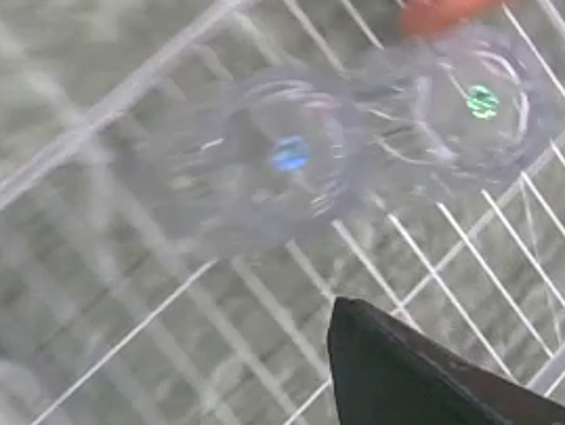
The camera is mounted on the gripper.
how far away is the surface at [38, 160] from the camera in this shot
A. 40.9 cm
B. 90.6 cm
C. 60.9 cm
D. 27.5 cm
A
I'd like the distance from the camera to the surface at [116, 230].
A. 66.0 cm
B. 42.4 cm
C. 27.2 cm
B
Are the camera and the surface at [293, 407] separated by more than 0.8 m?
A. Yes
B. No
B
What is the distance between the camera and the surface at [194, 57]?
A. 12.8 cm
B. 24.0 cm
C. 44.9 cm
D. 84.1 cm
C
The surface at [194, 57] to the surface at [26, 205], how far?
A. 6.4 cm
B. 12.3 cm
B
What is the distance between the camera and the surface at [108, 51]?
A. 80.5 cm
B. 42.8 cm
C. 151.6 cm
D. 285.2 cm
B
